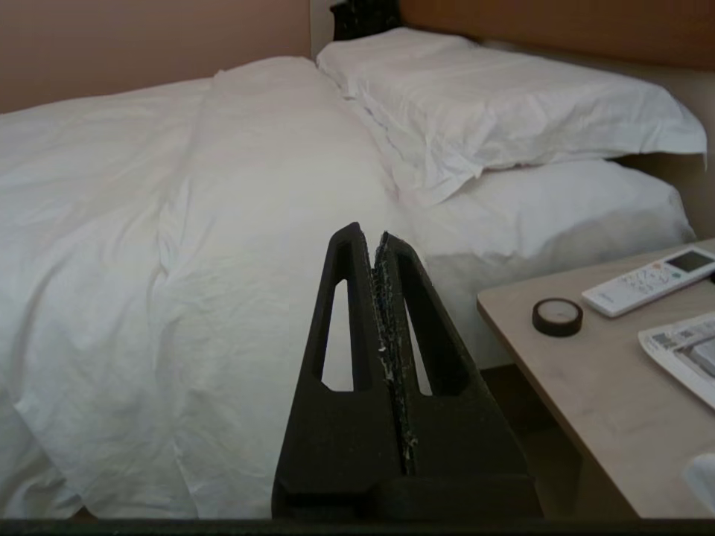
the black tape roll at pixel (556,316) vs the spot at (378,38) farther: spot at (378,38)
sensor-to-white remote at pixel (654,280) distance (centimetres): 61
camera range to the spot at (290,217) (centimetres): 64
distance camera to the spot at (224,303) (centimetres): 60
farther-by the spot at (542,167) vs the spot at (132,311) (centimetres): 18
